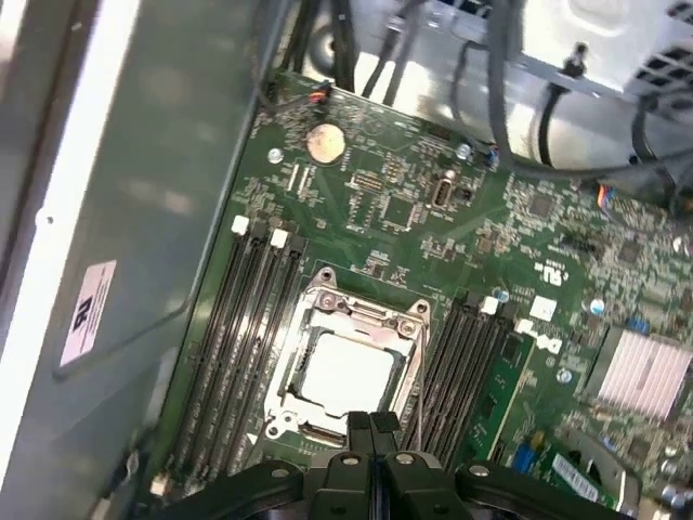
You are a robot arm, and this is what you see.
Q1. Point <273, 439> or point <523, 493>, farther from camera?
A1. Point <273, 439>

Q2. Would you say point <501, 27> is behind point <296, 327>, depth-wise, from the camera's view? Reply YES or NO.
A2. NO

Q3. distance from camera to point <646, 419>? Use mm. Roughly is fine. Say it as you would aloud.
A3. Two hundred fifty-six millimetres

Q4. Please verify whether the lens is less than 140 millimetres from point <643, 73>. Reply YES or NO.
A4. NO

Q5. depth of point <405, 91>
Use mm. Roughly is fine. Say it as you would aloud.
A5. Two hundred forty-six millimetres

